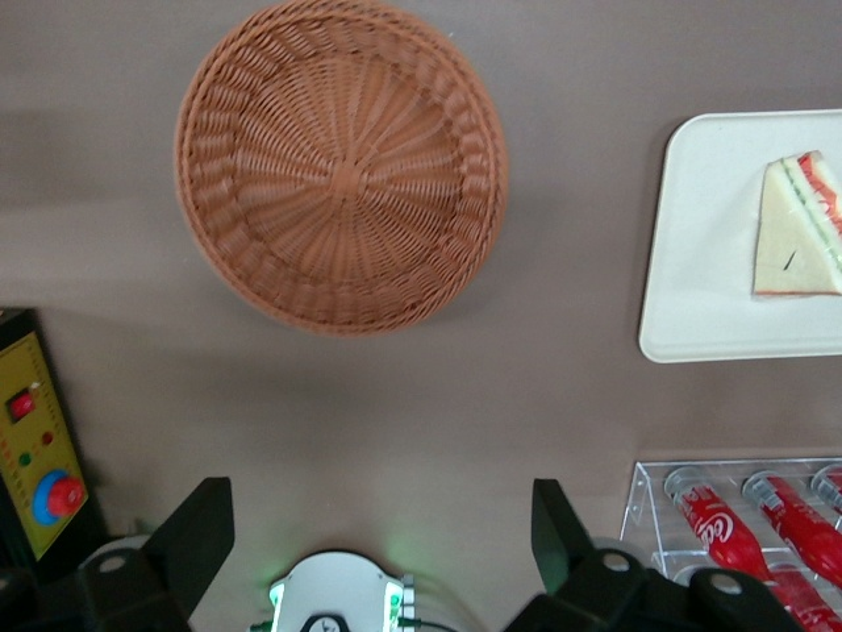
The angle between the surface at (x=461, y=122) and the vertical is 32°.
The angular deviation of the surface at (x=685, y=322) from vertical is 89°.
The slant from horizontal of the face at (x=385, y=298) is 50°.
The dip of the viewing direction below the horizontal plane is 67°.
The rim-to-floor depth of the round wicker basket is 0.047 m.
